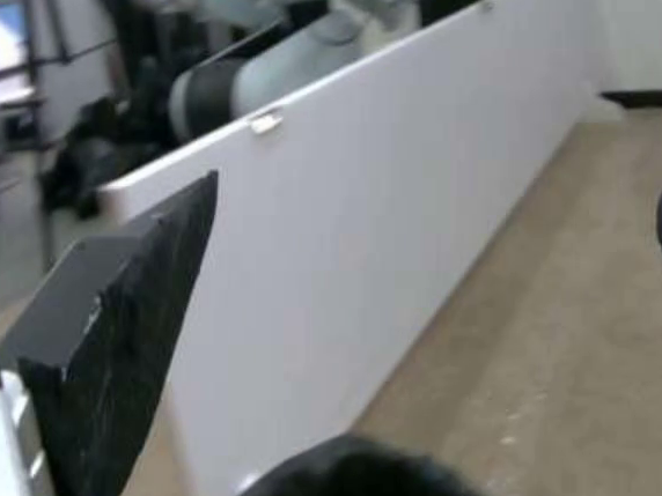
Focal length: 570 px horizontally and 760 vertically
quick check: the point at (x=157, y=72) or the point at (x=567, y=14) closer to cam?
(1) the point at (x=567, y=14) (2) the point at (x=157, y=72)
1
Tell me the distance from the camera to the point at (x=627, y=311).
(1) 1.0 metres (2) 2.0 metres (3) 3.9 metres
1
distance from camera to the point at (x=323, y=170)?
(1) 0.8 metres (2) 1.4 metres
1
